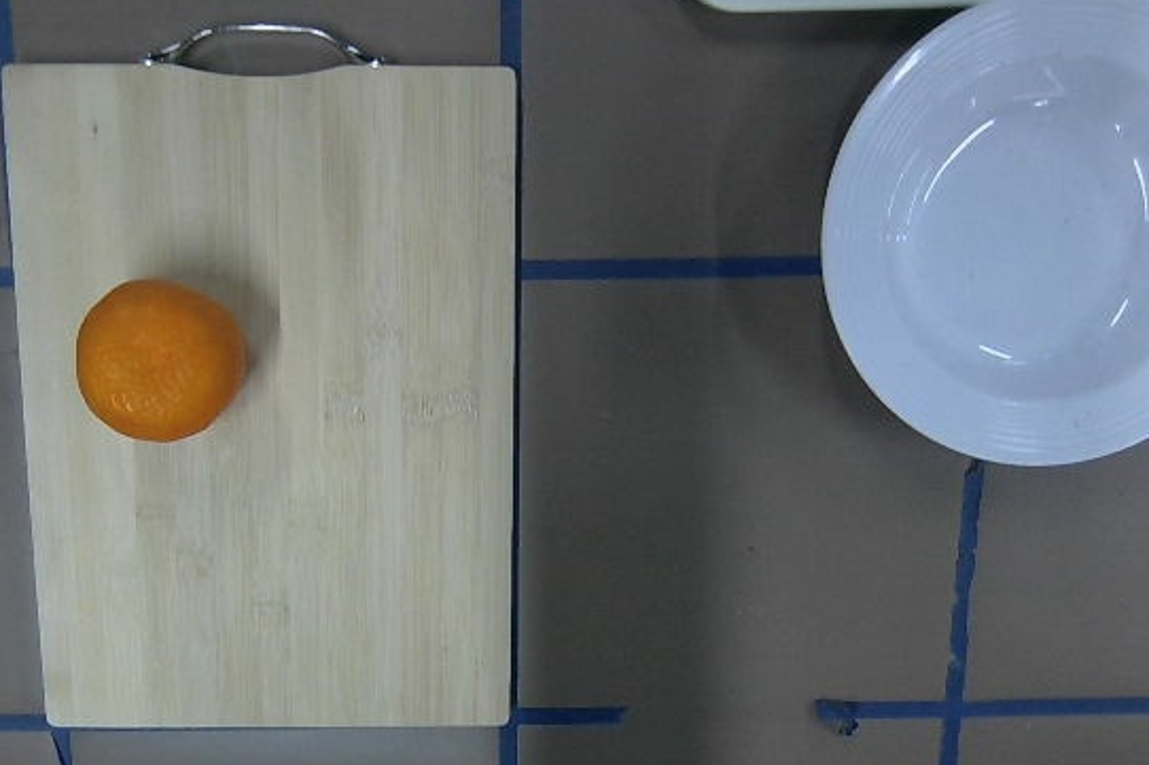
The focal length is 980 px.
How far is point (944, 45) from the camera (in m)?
0.442
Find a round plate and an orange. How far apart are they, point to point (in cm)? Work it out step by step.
Round plate: pixel (986, 210), depth ~ 48.2 cm
Orange: pixel (162, 359), depth ~ 41.6 cm
Difference across the image ~ 39.2 cm
Depth difference = 48.2 - 41.6 = 6.6 cm
Straight-line distance = sqrt(difference across the image**2 + depth difference**2) = sqrt(39.2**2 + 6.6**2) = 39.8 cm
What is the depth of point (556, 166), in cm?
48.1
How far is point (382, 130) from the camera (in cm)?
46.5
